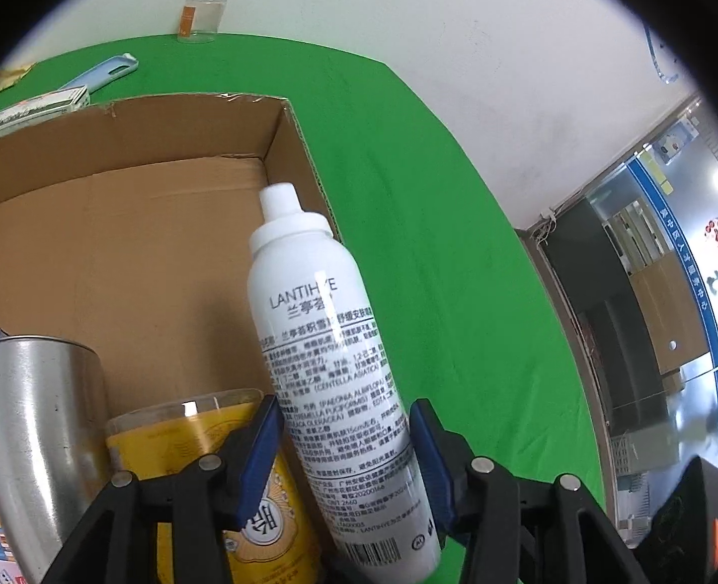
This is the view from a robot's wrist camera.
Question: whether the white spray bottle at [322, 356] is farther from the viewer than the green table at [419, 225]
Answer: No

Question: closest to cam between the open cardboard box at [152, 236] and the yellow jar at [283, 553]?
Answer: The yellow jar

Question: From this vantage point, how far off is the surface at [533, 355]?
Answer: About 0.338 meters

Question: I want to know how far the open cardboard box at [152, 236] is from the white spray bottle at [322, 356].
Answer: About 0.183 meters

